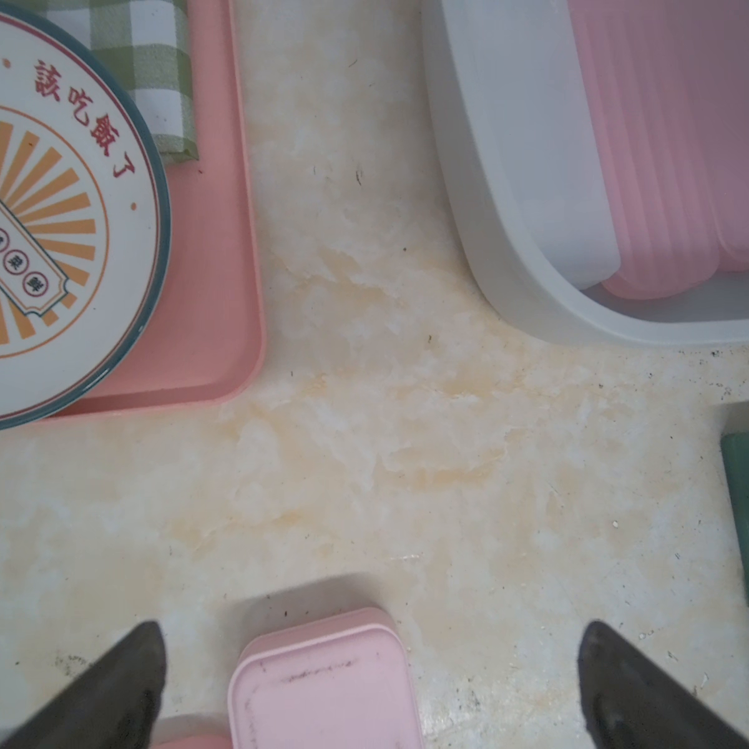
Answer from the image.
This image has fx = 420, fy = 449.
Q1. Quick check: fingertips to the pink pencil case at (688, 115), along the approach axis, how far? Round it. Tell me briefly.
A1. Roughly 10 inches ahead of the tips.

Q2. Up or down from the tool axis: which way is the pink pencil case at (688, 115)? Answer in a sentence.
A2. Move the gripper up.

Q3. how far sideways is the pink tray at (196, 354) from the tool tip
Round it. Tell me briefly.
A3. About 4 inches to the left, I think.

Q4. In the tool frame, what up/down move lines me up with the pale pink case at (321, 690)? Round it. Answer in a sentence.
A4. Move the gripper 5 inches down.

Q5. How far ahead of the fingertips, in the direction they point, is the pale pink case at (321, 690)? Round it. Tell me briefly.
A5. Roughly 2 inches ahead of the tips.

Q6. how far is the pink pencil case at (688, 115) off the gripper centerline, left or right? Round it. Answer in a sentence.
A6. My estimate is 9 inches to the right.

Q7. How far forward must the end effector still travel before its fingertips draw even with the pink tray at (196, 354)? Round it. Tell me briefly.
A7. Around 6 inches to go.

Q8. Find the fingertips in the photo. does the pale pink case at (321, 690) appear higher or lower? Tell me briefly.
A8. In the photo, the pale pink case at (321, 690) appears lower than the fingertips.

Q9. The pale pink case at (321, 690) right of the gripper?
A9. No.

